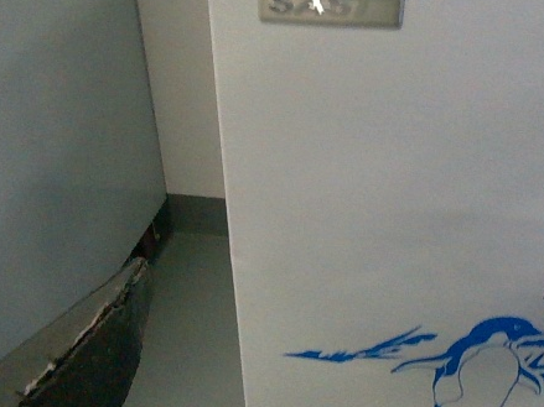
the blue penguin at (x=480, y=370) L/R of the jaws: Right.
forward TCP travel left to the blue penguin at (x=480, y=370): 16.0 centimeters.
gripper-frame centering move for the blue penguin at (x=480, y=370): 11.8 centimeters to the right; 22.9 centimeters down.
